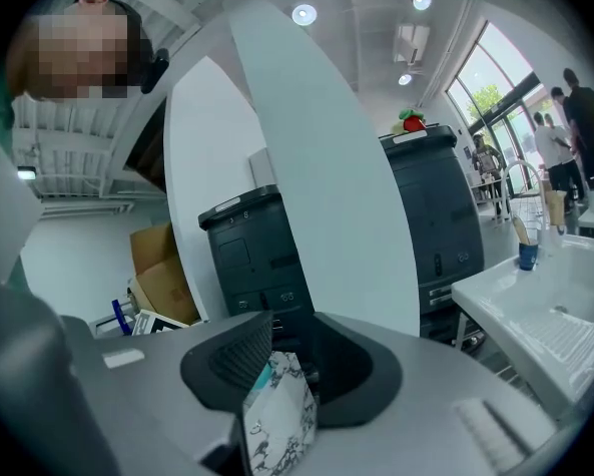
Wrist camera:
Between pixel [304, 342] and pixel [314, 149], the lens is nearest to pixel [314, 149].
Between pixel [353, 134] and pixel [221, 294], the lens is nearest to pixel [353, 134].
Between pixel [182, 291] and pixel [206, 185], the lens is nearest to pixel [182, 291].
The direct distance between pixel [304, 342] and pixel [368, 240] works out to 61.9 centimetres.
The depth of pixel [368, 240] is 25.6 centimetres.
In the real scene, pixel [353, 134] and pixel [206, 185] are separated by 114.7 centimetres, point to point.
